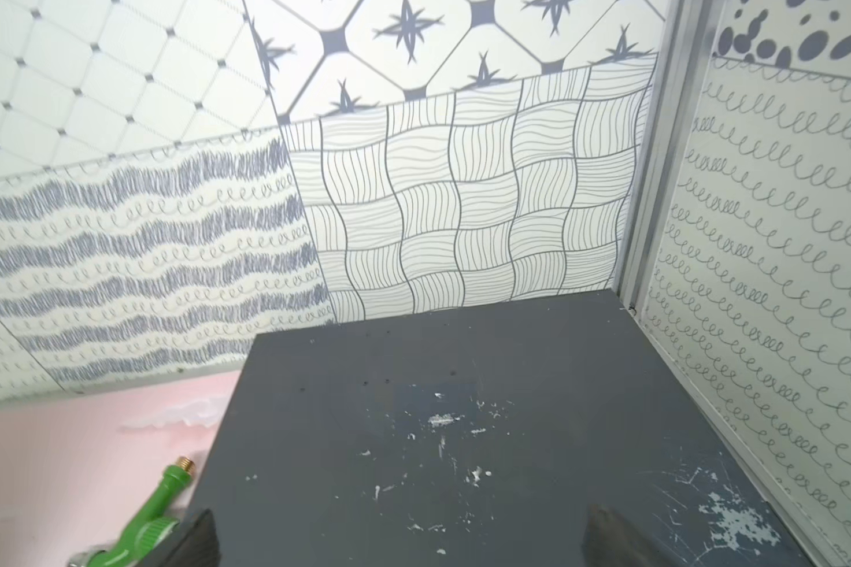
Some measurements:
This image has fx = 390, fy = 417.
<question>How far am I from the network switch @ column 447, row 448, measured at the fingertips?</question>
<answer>26.0 cm</answer>
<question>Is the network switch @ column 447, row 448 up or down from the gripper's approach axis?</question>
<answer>down</answer>
